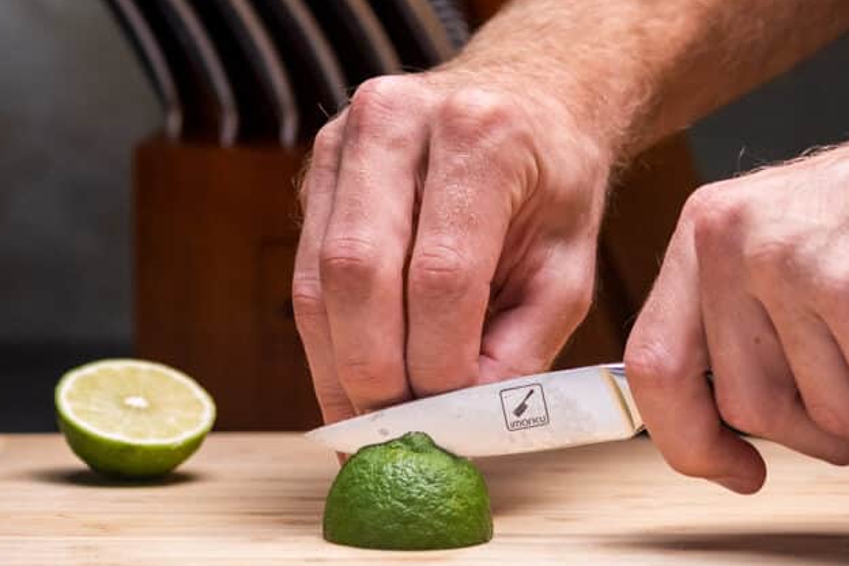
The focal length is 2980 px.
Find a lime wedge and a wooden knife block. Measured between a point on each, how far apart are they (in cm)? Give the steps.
Lime wedge: pixel (132, 417), depth ≈ 100.8 cm
Wooden knife block: pixel (257, 218), depth ≈ 116.4 cm
Offset in the image plane ≈ 7.6 cm
Depth offset = 116.4 - 100.8 = 15.6 cm
Straight-line distance = √(offset in the image plane² + depth offset²) = √(7.6² + 15.6²) = 17.4 cm
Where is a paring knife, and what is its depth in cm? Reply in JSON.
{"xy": [546, 410], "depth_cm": 90.9}
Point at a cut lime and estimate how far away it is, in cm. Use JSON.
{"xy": [408, 498], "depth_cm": 87.1}
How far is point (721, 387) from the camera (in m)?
0.855
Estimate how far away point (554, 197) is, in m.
0.933
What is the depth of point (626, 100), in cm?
101.1
